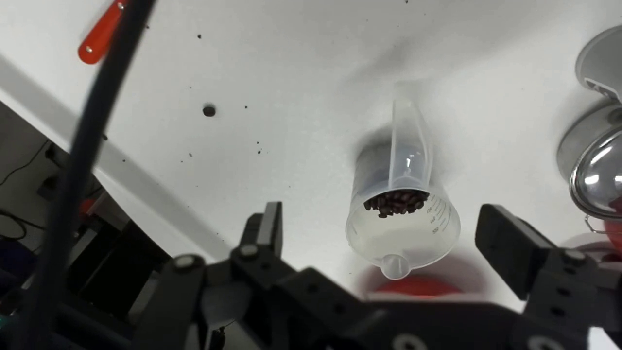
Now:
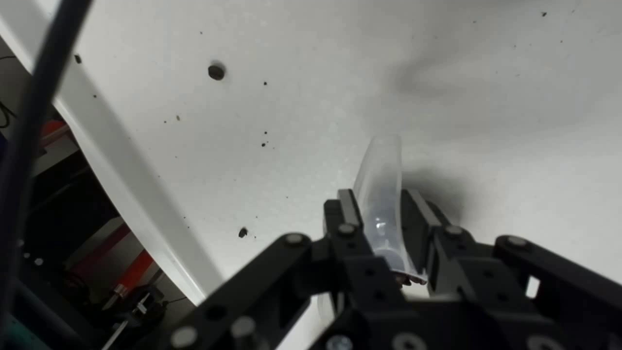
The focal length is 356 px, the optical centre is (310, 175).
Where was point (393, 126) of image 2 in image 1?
[346, 105]
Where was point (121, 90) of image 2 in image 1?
[142, 148]
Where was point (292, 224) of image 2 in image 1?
[299, 206]
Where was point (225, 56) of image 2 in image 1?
[212, 97]
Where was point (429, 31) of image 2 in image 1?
[344, 33]
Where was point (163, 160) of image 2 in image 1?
[187, 192]
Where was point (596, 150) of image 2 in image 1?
[488, 74]
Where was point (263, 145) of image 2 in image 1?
[259, 152]
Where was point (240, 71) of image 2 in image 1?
[226, 104]
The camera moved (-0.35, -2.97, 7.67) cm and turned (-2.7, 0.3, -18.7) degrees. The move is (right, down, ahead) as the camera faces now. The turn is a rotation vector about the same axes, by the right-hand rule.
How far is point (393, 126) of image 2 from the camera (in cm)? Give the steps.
Match in image 1: (346, 105)
Lens distortion: small
Corrected for the turn = (346, 105) rotated by (2.7, -0.3, 18.7) degrees = (368, 103)
Parallax in x = 368 − 393 = -25 px
Pixels from centre = 368 − 310 = 58 px
Depth = (focal length × move right − pixels from centre × move ahead) ÷ parallax = (356 × (-0.35) − 58 × 7.67) ÷ (-25) = (-124.6 − 444.86) ÷ (-25) = -569.46 ÷ (-25) = 22.8 cm
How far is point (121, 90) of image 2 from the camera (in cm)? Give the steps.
Match in image 1: (142, 148)
Lens distortion: small
Corrected for the turn = (142, 148) rotated by (2.7, -0.3, 18.7) degrees = (159, 78)
Parallax in x = 159 − 121 = 38 px
Pixels from centre = 159 − 310 = -151 px
Depth = (focal length × move right − pixels from centre × move ahead) ÷ parallax = (356 × (-0.35) − (-151) × 7.67) ÷ 38 = (-124.6 − (-1158.17)) ÷ 38 = 1033.57 ÷ 38 = 27.2 cm
